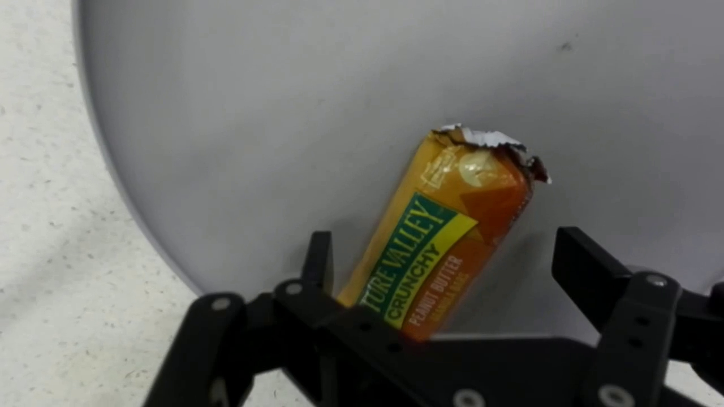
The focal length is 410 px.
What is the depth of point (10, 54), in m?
0.160
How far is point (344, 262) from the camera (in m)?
0.182
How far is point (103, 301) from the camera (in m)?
0.202
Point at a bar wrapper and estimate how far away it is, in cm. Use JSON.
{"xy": [464, 194], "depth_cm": 14.0}
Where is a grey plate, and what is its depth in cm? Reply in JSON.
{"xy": [267, 102], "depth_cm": 15.9}
